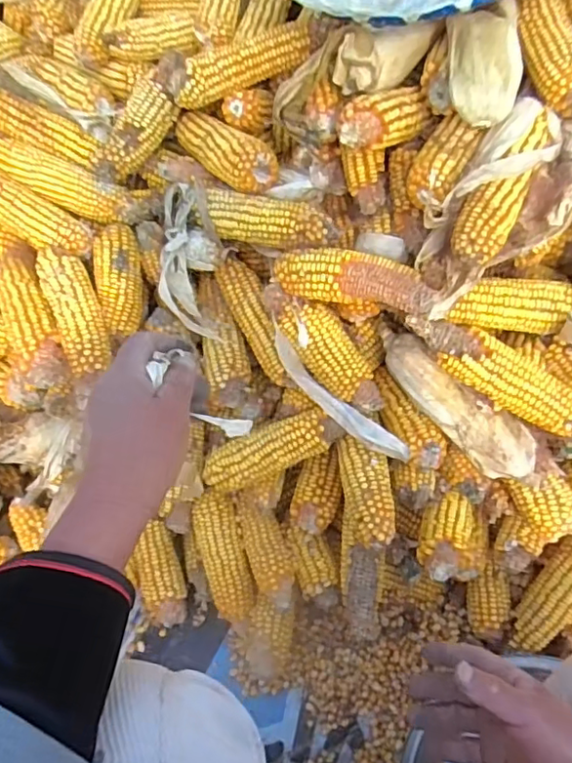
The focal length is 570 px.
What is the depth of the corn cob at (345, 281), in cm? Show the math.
Endpoints: (273, 270), (437, 293)
True size ≈ 16.0 cm
Size in pixels = sqrt((437 - 273)^2 + (293 - 270)^2) = 166 px
Distance = focal length * true size / size in pixels = 570 * 16.0 / 166 = 54.9 cm
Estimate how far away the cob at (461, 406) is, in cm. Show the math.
Endpoints: (383, 329), (530, 476)
True size ≈ 20.9 cm
Size in pixels = sqrt((530 - 383)^2 + (476 - 329)^2) = 208 px
Distance = focal length * true size / size in pixels = 570 * 20.9 / 208 = 57.3 cm
